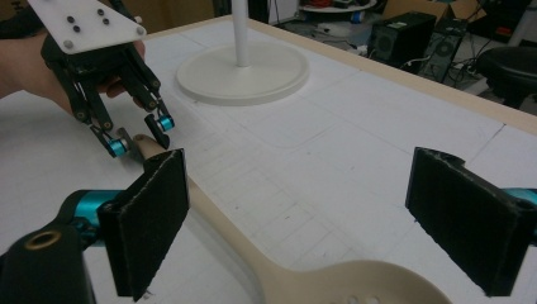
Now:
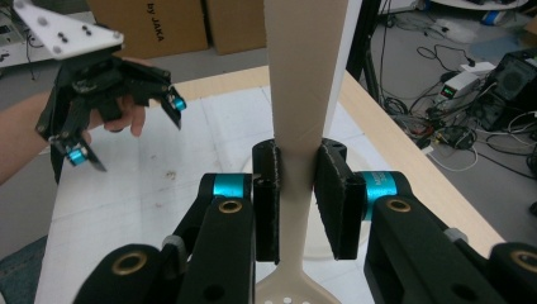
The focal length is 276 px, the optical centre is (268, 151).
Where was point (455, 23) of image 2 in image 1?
[332, 24]
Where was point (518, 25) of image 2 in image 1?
[376, 20]
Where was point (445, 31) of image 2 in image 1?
[327, 31]
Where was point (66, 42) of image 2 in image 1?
moved
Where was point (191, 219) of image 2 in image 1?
on the gripper
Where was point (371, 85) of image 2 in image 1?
hidden
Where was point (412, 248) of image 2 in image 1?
on the gripper
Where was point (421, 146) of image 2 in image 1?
hidden
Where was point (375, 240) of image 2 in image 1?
on the gripper
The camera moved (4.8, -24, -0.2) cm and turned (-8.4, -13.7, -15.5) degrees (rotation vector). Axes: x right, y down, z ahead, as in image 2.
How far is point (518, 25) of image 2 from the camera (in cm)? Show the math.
Same point in image 1: (376, 20)
Lens distortion: small
Corrected for the turn = (376, 20) rotated by (8.4, 13.7, 15.5) degrees = (524, -7)
Disparity in y = -7 - 25 = -32 px
Pixels from centre = -7 - 151 = -158 px
Depth = (focal length * move down - pixels from centre * move ahead) / disparity = (276 * (-24) - (-158) * (-0.2)) / (-32) = (-6624 - 31.6) / (-32) = -6655.6 / (-32) = 208.0 cm
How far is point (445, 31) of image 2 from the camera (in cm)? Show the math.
Same point in image 1: (327, 31)
Lens distortion: small
Corrected for the turn = (327, 31) rotated by (8.4, 13.7, 15.5) degrees = (452, -2)
Disparity in y = -2 - 31 = -33 px
Pixels from centre = -2 - 151 = -153 px
Depth = (focal length * move down - pixels from centre * move ahead) / disparity = (276 * (-24) - (-153) * (-0.2)) / (-33) = (-6624 - 30.6) / (-33) = -6654.6 / (-33) = 201.7 cm
